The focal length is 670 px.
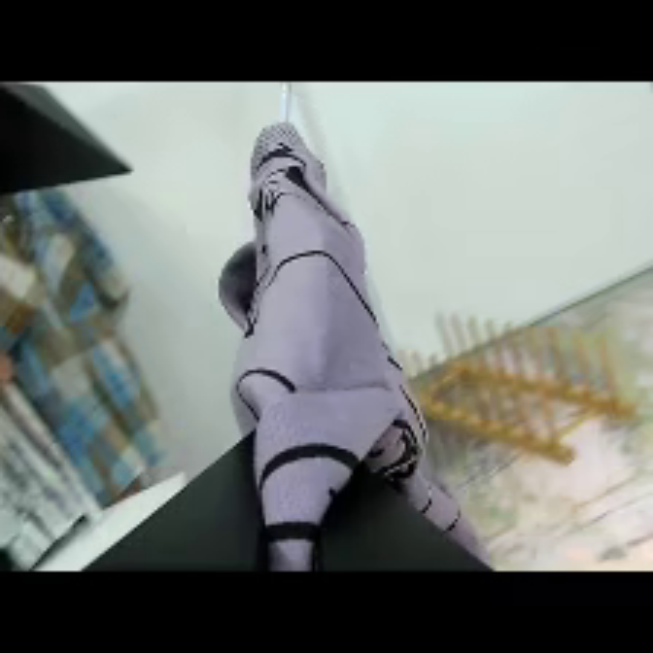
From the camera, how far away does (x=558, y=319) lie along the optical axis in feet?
3.750

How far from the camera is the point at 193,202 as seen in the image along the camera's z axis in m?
1.189

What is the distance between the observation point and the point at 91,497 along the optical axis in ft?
3.776

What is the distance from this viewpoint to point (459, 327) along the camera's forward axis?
1.219 m

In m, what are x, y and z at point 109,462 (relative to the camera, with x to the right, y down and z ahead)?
(-0.325, 0.187, 1.248)

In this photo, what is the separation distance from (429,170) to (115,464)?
777 millimetres

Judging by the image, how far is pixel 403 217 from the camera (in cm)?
115.6

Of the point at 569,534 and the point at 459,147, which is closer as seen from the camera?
the point at 569,534

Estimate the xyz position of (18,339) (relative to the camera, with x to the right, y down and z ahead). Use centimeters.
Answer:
(-46.7, -4.0, 118.1)

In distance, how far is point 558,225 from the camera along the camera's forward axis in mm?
1173

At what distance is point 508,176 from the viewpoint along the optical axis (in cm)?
114.8

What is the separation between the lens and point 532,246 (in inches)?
46.46

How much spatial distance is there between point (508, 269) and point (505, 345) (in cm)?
15.3

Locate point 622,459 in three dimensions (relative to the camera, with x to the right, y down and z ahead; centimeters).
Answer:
(36.9, 10.5, 72.8)

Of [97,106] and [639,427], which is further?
[97,106]

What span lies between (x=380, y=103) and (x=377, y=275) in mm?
286

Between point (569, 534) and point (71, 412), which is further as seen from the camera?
point (71, 412)

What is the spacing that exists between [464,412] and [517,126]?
1.683ft

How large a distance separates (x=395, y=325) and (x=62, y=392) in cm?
61.8

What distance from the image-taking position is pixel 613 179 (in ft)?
3.809

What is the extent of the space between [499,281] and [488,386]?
0.265 meters
